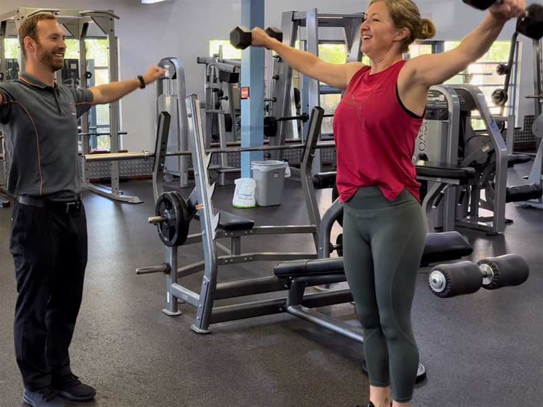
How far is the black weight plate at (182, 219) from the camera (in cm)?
315.8
